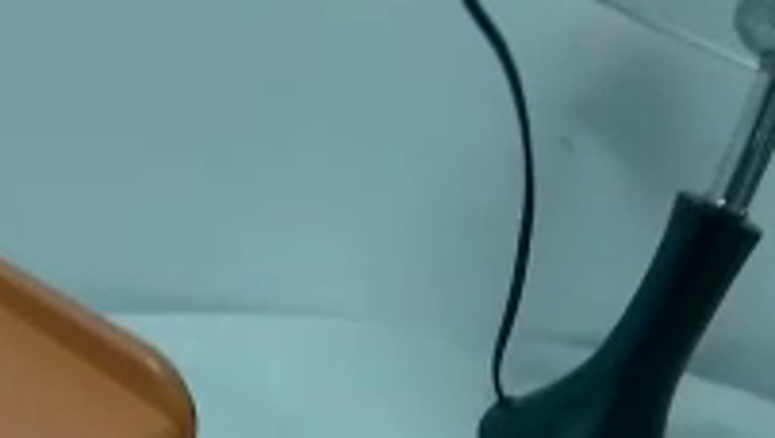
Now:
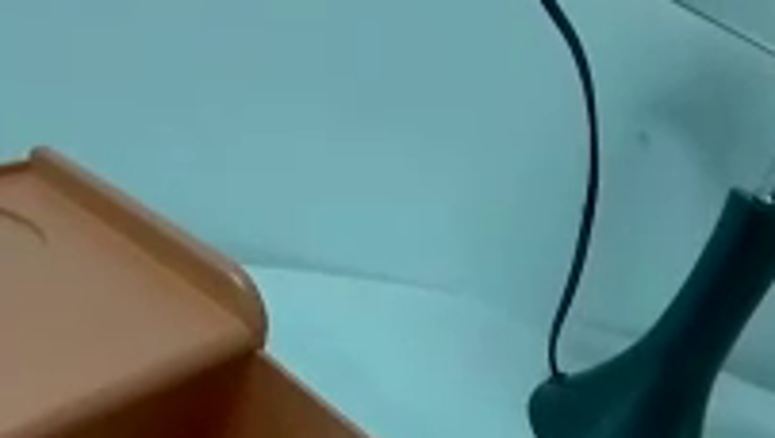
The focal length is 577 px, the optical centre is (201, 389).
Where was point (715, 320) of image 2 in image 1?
[670, 332]
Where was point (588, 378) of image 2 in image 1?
[539, 400]
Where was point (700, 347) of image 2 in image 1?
[656, 361]
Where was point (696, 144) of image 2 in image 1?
[617, 147]
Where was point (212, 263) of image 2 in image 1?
[126, 348]
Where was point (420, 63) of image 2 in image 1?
[331, 80]
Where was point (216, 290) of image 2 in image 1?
[133, 379]
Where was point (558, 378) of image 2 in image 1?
[505, 402]
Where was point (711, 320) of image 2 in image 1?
[666, 333]
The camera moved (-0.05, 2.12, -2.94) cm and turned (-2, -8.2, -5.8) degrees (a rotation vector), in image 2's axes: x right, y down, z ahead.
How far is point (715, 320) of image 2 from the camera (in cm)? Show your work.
In image 1: (670, 332)
Lens distortion: too large to triangulate
Depth ≈ 19.4 cm
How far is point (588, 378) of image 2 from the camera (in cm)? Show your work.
In image 1: (539, 400)
Lens distortion: too large to triangulate
Depth ≈ 24.9 cm
